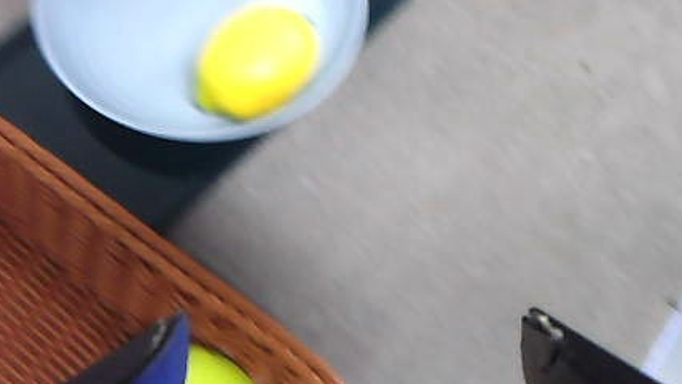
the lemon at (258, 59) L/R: left
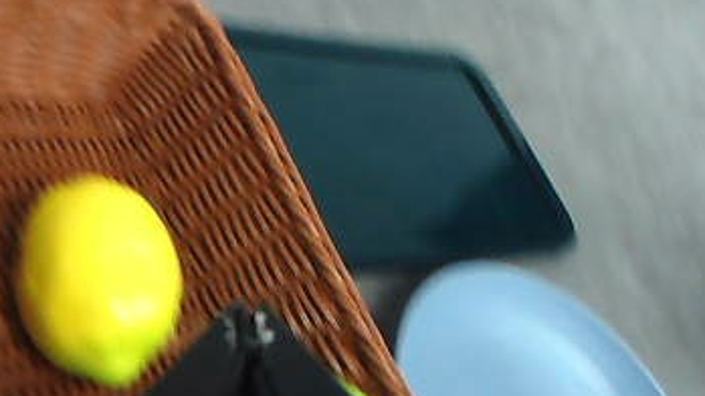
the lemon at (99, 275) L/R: left
